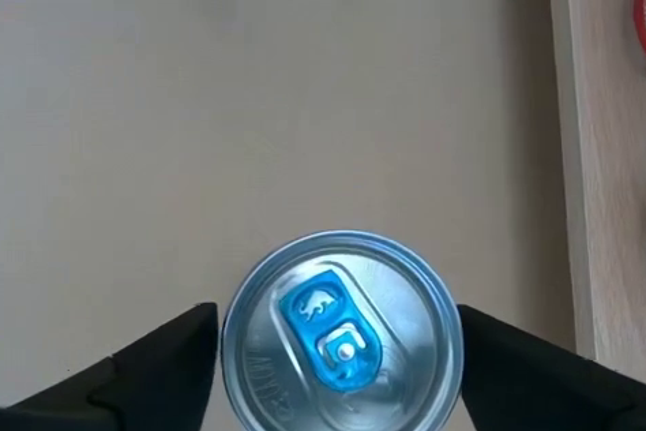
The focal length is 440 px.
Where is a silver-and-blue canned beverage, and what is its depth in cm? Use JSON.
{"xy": [344, 336], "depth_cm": 9.3}
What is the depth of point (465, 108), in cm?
25.1
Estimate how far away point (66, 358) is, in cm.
21.4
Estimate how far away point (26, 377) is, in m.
0.211
